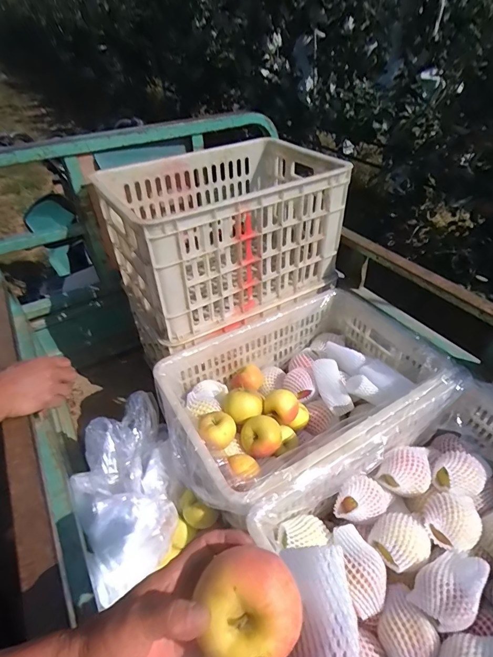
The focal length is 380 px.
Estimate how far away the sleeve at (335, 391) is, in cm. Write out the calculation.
Endpoints: (319, 358), (342, 416)
Physical size ≈ 13.9 cm
Size in the image = √((342 − 319)² + (416 − 358)²) = 62 px
Depth = focal length × physical size ÷ size in the image = 380 × 13.9 ÷ 62 = 85.2 cm
